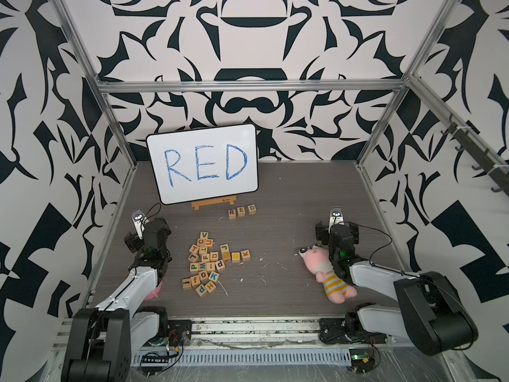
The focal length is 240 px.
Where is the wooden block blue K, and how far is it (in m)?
(213, 276), 0.841 m
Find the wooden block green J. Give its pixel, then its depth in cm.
(224, 248), 90.6 cm
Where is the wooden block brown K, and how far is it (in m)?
(246, 255), 0.892 m
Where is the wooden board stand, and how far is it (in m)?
(196, 204), 1.002 m
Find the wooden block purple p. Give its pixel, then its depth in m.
(220, 265), 0.866 m
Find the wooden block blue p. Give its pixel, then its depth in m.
(201, 289), 0.817 m
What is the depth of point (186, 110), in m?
1.050
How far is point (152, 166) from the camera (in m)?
0.926
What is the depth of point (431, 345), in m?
0.417
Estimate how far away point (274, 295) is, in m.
0.829
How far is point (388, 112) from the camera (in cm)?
102.8
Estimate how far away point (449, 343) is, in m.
0.418
